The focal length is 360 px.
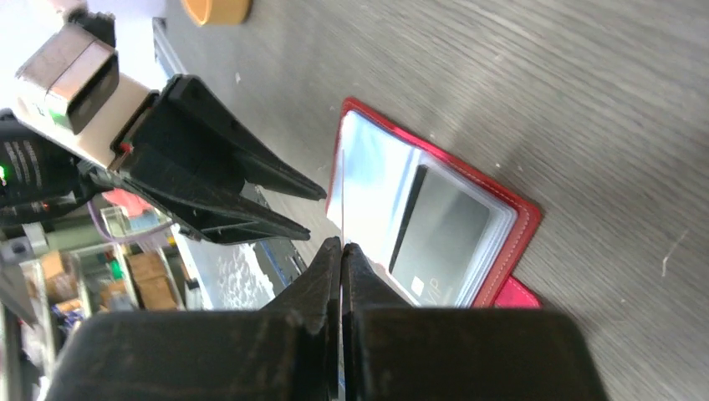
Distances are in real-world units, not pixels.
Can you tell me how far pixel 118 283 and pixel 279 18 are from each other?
14.604ft

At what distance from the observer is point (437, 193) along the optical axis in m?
0.205

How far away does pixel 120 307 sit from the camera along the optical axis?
3.539 m

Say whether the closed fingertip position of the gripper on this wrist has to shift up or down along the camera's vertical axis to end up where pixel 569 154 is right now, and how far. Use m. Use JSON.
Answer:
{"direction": "up", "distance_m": 0.040}

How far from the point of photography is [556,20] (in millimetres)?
147

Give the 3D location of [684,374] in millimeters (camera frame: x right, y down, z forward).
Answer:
(128, 65, 138)

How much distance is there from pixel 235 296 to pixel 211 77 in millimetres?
361

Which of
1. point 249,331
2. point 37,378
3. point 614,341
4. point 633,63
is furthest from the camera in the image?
point 37,378

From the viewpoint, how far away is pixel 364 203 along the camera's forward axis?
0.860ft

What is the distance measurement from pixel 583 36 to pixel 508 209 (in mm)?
78

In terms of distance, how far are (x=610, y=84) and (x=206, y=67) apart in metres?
0.508

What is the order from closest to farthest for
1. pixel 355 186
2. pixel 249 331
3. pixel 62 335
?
1. pixel 249 331
2. pixel 355 186
3. pixel 62 335

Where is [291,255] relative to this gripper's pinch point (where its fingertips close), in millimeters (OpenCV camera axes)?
(-64, 39, 262)

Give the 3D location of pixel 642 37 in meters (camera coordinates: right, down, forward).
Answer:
(0.103, -0.059, 0.127)

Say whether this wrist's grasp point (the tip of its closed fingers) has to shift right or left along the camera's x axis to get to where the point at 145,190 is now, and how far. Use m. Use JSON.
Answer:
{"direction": "left", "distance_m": 0.119}

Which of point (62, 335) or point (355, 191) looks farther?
point (62, 335)

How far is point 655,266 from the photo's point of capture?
13.8cm

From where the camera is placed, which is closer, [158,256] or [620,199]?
[620,199]

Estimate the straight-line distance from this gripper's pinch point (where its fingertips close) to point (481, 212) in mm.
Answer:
79

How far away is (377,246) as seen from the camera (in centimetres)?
26.1

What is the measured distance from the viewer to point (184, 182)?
0.223 meters

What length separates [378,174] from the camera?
24.4cm

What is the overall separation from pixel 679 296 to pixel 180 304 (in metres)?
4.347

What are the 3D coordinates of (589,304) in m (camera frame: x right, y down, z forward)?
(0.107, 0.045, 0.160)

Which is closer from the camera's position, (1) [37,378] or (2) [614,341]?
(2) [614,341]

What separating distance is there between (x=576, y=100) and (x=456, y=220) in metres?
0.080

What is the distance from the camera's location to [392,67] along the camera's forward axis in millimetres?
226
